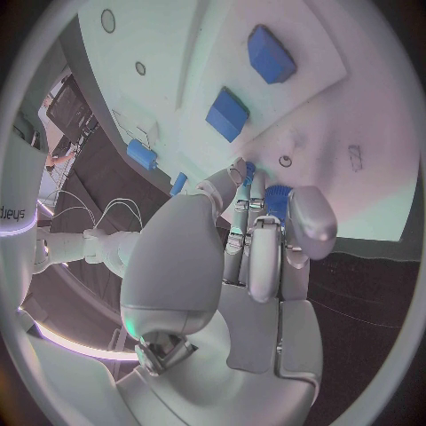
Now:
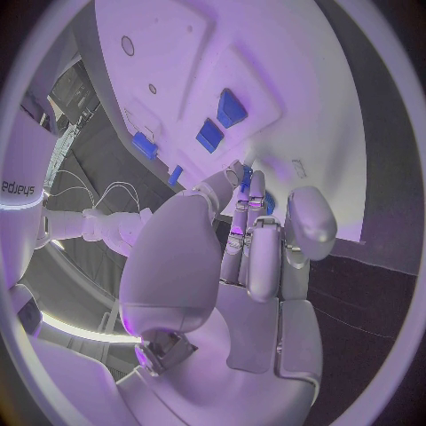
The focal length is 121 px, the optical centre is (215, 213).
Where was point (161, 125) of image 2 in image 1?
[157, 123]
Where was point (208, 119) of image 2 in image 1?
[224, 88]
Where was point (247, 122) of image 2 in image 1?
[293, 83]
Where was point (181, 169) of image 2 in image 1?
[185, 177]
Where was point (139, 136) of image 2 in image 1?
[134, 143]
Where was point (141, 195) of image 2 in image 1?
[145, 211]
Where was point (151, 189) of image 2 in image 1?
[155, 203]
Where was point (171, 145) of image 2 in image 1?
[171, 149]
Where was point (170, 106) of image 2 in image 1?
[165, 86]
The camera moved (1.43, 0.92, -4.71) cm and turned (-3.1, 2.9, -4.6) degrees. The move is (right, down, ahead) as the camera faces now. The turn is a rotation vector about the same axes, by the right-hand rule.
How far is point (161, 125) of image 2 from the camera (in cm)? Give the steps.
In image 1: (157, 123)
Lens distortion: too large to triangulate
Estimated depth ≈ 16.9 cm
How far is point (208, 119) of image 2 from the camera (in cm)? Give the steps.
In image 1: (224, 88)
Lens distortion: too large to triangulate
Estimated depth ≈ 10.4 cm
